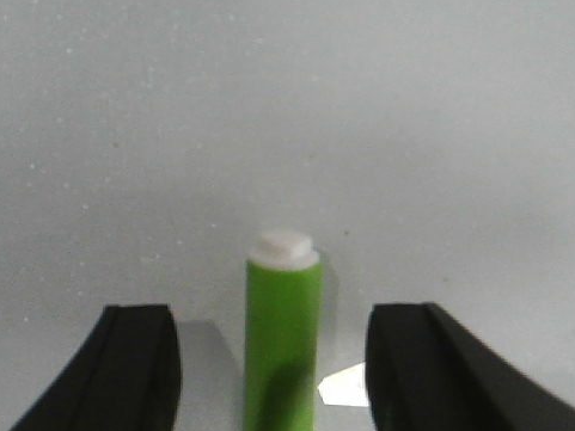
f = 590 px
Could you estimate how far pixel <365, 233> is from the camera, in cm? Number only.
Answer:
13.5
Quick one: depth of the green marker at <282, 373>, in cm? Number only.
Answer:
12.7
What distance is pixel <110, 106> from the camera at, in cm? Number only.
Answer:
12.8
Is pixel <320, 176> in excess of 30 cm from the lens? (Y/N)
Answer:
N.
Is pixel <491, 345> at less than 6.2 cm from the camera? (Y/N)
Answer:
N.
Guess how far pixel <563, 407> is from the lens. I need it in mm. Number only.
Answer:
79
